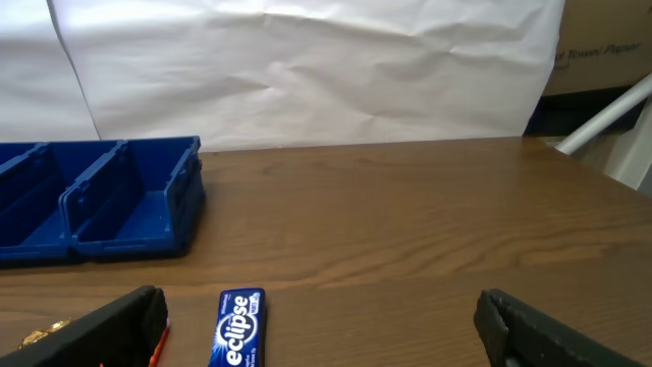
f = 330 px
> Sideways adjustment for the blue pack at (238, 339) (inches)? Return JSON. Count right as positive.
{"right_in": -2.6}
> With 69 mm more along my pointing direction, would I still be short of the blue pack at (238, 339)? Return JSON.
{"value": true}
